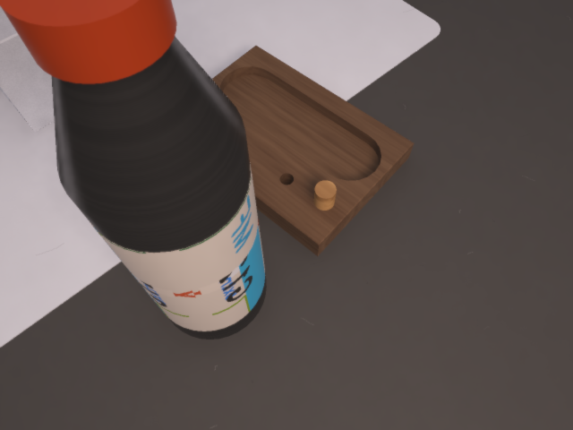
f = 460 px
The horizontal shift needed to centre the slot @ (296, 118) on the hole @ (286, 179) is 4.2 cm.
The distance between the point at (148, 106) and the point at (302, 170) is 15.1 cm.
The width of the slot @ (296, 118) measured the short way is 3.5 cm.
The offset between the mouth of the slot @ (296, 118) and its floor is 0.7 cm.
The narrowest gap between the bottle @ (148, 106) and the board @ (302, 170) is 2.0 cm.
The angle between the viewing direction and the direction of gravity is 29°.
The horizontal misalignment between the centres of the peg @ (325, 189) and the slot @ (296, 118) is 5.7 cm.
